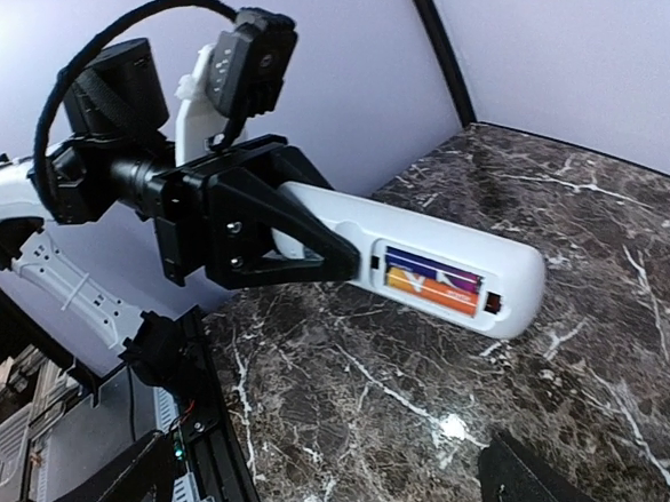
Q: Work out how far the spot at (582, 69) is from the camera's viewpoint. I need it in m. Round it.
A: 0.50
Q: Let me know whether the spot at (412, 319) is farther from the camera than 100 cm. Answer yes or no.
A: No.
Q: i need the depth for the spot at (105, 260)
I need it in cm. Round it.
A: 63
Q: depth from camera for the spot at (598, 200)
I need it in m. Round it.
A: 0.48
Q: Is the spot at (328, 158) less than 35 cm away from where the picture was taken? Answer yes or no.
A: No.
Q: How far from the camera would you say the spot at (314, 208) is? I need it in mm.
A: 191
